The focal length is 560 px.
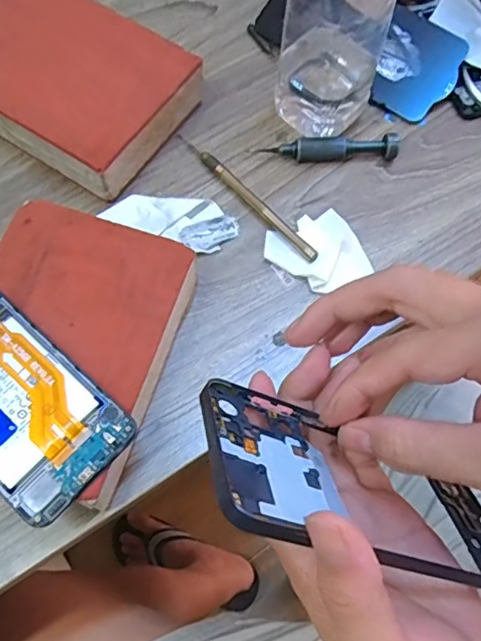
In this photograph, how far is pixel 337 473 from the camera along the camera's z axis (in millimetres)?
274

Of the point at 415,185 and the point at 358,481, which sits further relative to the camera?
the point at 415,185

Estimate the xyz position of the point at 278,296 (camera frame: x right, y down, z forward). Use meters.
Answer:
(0.026, -0.015, 0.375)

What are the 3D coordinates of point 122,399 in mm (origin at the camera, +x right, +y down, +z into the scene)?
(-65, 44, 304)

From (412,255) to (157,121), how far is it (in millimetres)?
200

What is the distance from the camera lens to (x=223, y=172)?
0.402 meters

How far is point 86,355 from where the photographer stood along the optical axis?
0.314 metres

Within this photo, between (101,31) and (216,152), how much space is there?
116mm

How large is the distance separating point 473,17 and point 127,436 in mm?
416

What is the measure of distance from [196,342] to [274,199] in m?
0.119

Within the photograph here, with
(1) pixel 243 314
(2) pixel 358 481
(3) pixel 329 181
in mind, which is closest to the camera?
(2) pixel 358 481

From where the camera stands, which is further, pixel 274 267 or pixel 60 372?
pixel 274 267

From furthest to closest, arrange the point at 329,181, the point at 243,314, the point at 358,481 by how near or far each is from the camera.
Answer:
the point at 329,181, the point at 243,314, the point at 358,481

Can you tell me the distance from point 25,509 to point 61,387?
0.065 m

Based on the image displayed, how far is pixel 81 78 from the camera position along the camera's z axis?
389mm

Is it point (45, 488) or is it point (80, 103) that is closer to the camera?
point (45, 488)

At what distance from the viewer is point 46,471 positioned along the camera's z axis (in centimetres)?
28.4

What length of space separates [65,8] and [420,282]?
1.109 ft

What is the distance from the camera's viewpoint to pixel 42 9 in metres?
0.410

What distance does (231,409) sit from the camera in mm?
241

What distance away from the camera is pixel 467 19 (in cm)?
45.7

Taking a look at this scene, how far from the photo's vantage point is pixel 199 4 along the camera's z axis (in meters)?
0.472

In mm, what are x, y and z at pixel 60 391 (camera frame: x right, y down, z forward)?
(-97, 38, 296)
